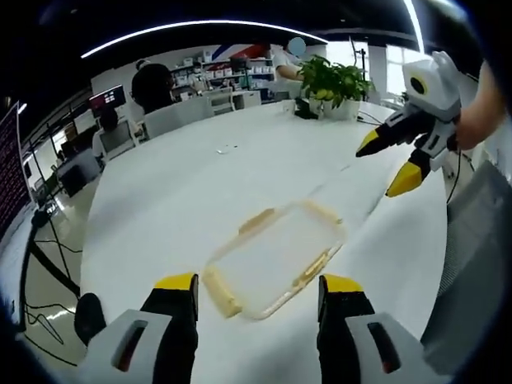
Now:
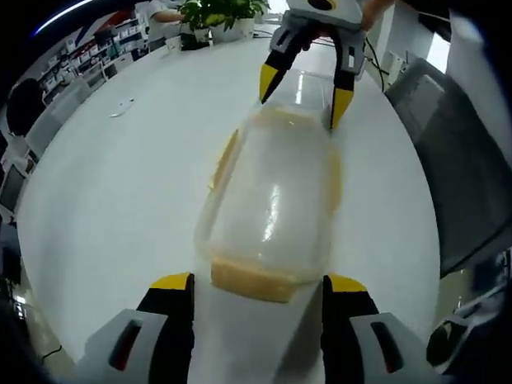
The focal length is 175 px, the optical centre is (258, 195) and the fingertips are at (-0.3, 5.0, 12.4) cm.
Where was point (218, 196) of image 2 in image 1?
[237, 243]
